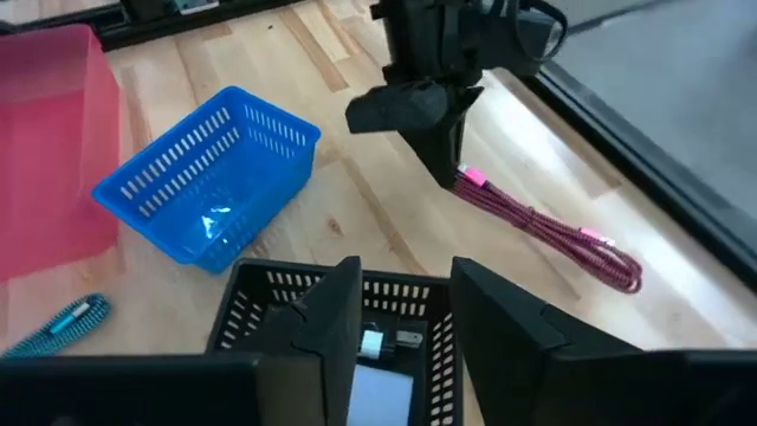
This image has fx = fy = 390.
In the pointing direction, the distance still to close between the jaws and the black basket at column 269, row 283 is 14 cm.
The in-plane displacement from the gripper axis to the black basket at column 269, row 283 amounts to 9 cm to the left and 9 cm down.
